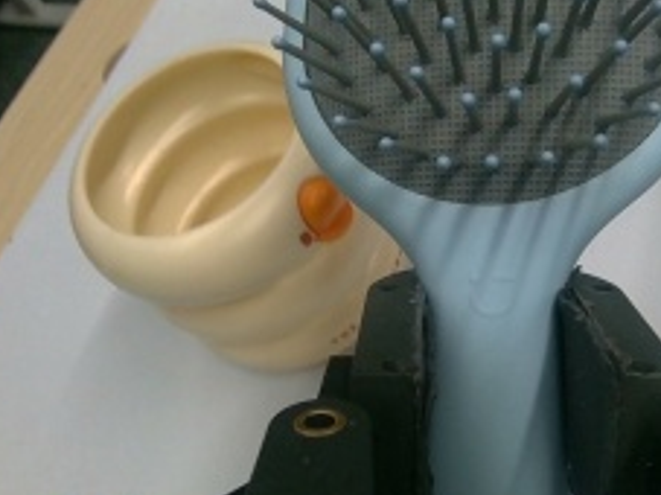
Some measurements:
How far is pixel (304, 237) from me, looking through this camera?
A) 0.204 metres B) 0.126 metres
A
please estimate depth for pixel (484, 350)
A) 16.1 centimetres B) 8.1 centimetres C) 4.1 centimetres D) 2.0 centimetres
B
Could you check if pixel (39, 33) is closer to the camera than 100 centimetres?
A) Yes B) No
B
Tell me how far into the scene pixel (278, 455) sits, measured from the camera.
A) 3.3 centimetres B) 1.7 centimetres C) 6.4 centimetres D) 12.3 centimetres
C
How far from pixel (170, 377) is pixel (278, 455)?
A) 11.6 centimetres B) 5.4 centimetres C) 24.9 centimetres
C
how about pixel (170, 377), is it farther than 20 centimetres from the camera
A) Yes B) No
A
